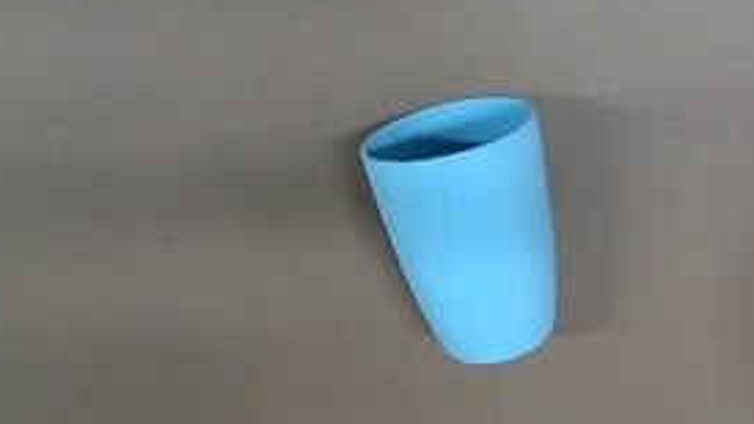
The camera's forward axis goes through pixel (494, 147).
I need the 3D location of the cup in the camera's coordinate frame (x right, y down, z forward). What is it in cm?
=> (-1.3, 3.5, 44.8)
